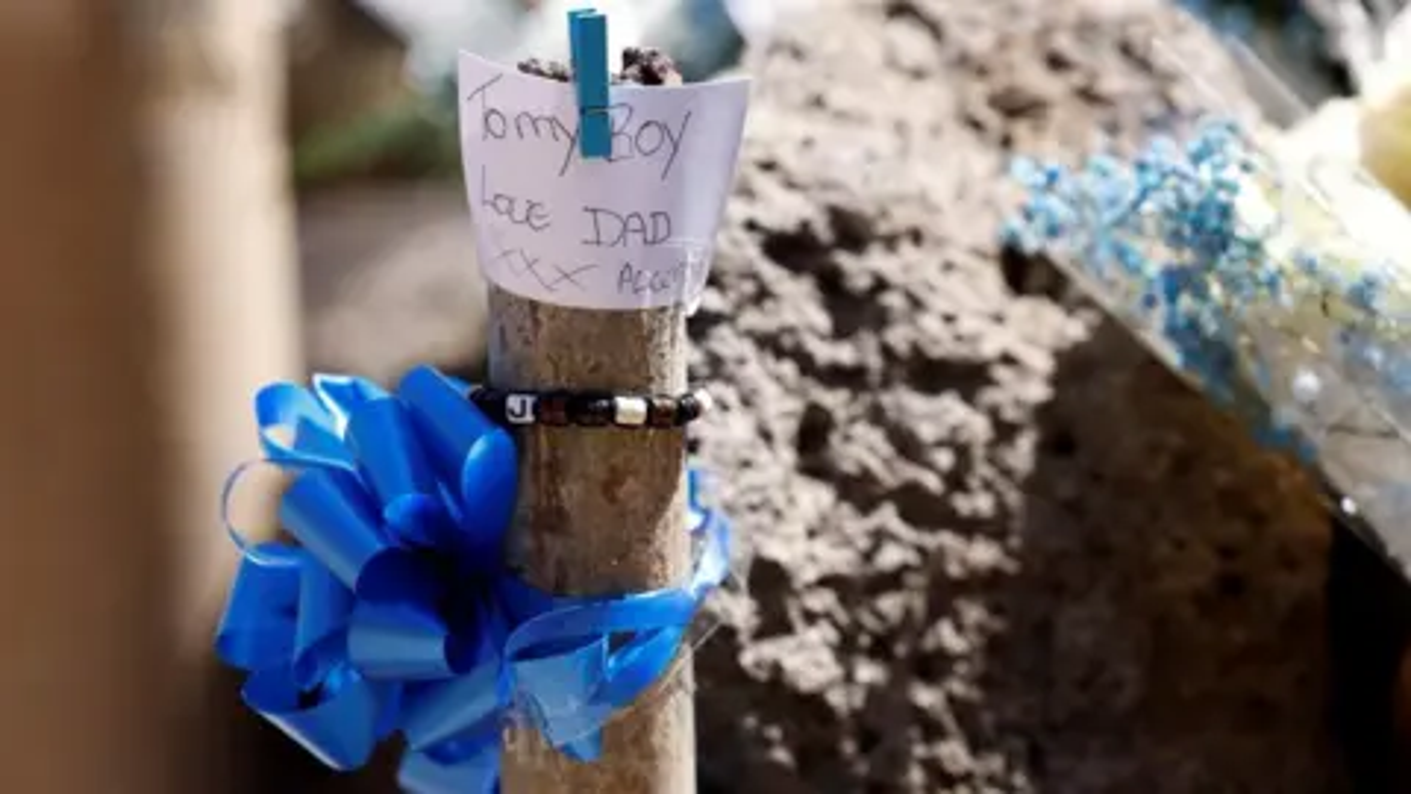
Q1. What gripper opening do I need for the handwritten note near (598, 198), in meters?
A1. Approx. 0.067 meters.

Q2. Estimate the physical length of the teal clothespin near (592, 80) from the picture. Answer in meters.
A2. Approx. 0.037 meters.

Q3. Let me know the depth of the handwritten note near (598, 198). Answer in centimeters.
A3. Approx. 71.0 centimeters.

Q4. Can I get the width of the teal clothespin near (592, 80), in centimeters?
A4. Approx. 0.8 centimeters.

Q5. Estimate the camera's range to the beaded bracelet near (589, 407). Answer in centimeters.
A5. Approx. 72.1 centimeters.

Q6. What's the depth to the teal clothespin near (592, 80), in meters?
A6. Approx. 0.696 meters.

